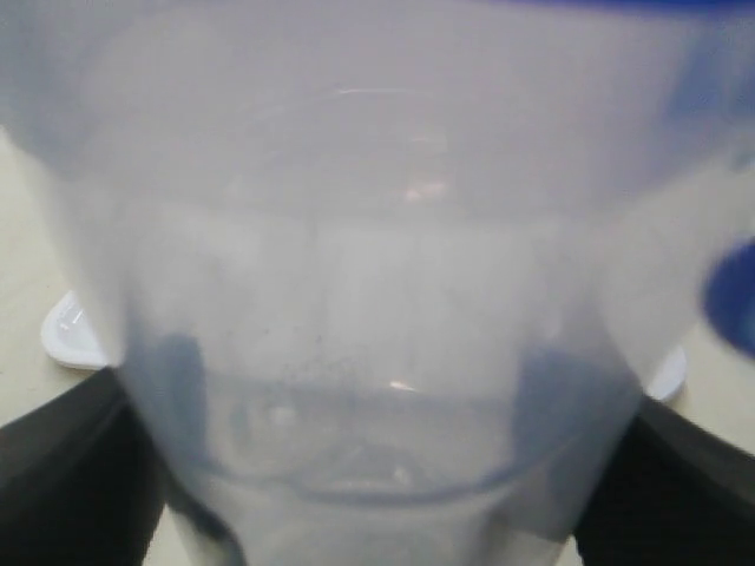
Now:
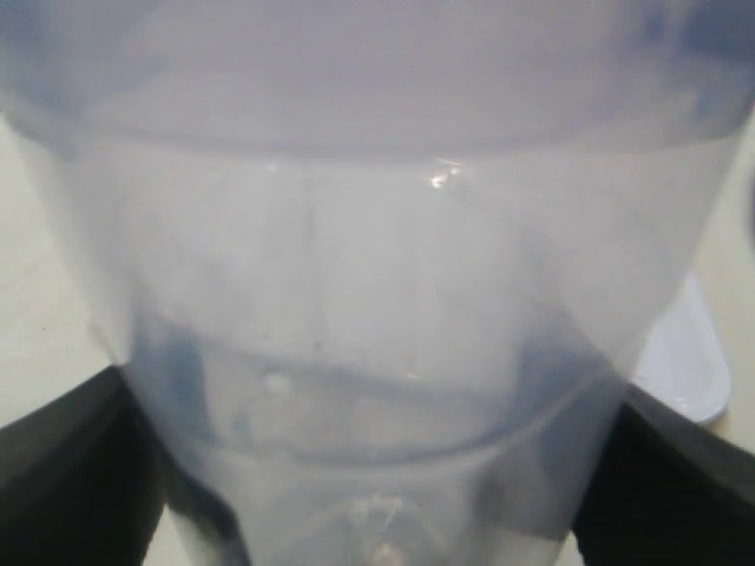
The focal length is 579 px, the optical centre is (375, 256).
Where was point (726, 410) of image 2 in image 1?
[684, 386]
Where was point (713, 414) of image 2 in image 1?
[672, 390]
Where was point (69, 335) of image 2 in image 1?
[30, 371]
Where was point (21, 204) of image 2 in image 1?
out of view
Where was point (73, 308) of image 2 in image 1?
[34, 343]
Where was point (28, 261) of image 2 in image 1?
out of view
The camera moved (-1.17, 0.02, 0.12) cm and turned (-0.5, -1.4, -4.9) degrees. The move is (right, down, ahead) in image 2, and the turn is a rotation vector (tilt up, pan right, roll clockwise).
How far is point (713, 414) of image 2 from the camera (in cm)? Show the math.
Match in image 1: (672, 390)
Lens distortion: small
With the camera's turn undone = (672, 390) rotated by (0.5, 1.4, 4.9) degrees = (677, 412)
Disparity in x = 677 − 713 = -36 px
Pixels from centre = 677 − 375 = 302 px
Depth = (focal length × move right − pixels from centre × move ahead) ÷ disparity = (579 × (-1.17) − 302 × 0.12) ÷ (-36) = (-677.43 − 36.24) ÷ (-36) = -713.67 ÷ (-36) = 19.8 cm
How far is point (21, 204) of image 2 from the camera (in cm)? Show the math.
Match in image 1: out of view, so can't triangulate
Depth by eye ≈ 33.5 cm
